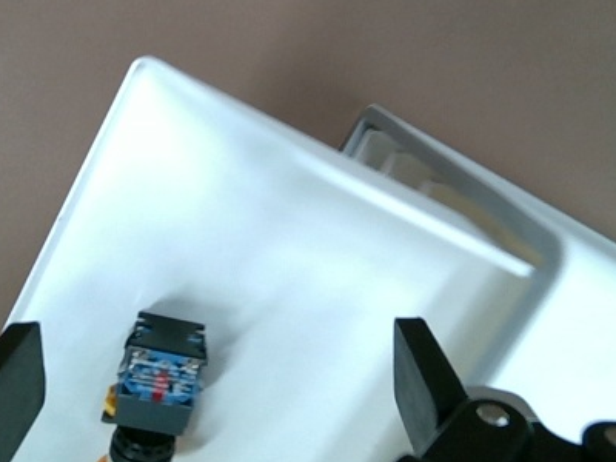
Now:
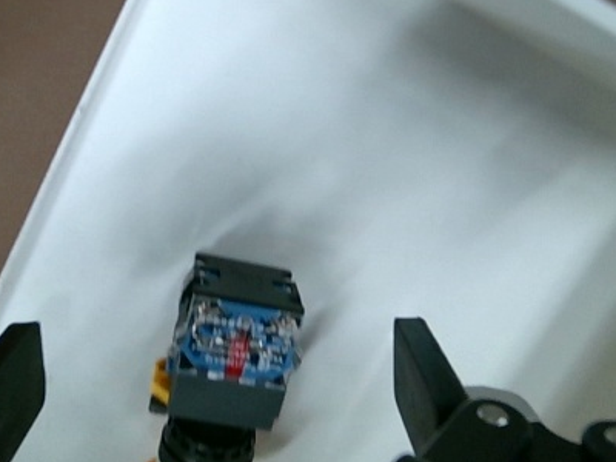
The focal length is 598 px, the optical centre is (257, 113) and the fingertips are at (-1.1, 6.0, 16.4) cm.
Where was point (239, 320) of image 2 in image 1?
[160, 362]
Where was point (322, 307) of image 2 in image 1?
[226, 350]
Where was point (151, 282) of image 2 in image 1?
[107, 331]
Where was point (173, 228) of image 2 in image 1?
[124, 294]
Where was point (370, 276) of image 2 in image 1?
[260, 331]
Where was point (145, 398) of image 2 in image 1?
[100, 412]
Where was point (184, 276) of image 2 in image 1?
[129, 328]
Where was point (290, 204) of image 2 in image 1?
[205, 280]
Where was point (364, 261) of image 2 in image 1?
[256, 320]
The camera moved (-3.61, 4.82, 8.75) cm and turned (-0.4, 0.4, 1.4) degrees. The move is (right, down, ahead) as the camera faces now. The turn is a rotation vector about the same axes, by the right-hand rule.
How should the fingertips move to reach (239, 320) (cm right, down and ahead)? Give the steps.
In image 1: (160, 362)
Lens distortion: small
With the camera's turn undone = (160, 362) rotated by (0.4, -0.4, -1.4) degrees = (162, 360)
Disparity in x = 162 − 239 = -77 px
Pixels from centre = 162 − 257 = -95 px
Depth = (focal length × move right − pixels from centre × move ahead) ÷ disparity = (598 × (-3.61) − (-95) × 8.75) ÷ (-77) = (-2158.78 − (-831.25)) ÷ (-77) = -1327.53 ÷ (-77) = 17.2 cm
Right of the camera = (x − centre x) × depth ÷ focal length = (239 − 257) × 17.2 ÷ 598 = -0.5 cm
Down from the camera = (y − centre y) × depth ÷ focal length = (320 − 113) × 17.2 ÷ 598 = 6.0 cm
Offset = (right, down, depth) − fingertips = (-0.5, 6.0, 17.2) − (-1.1, 6.0, 16.4) = (0.6, 0.0, 0.8) cm
Would the fingertips close on that exact spot? maybe
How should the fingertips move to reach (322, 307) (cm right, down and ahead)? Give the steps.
In image 1: (226, 350)
Lens distortion: small
With the camera's turn undone = (226, 350) rotated by (0.4, -0.4, -1.4) degrees = (228, 346)
Disparity in x = 228 − 322 = -94 px
Pixels from centre = 228 − 257 = -29 px
Depth = (focal length × move right − pixels from centre × move ahead) ÷ disparity = (598 × (-3.61) − (-29) × 8.75) ÷ (-94) = (-2158.78 − (-253.75)) ÷ (-94) = -1905.03 ÷ (-94) = 20.3 cm
Right of the camera = (x − centre x) × depth ÷ focal length = (322 − 257) × 20.3 ÷ 598 = 2.2 cm
Down from the camera = (y − centre y) × depth ÷ focal length = (307 − 113) × 20.3 ÷ 598 = 6.6 cm
Offset = (right, down, depth) − fingertips = (2.2, 6.6, 20.3) − (-1.1, 6.0, 16.4) = (3.3, 0.6, 3.9) cm
Would the fingertips close on that exact spot? no
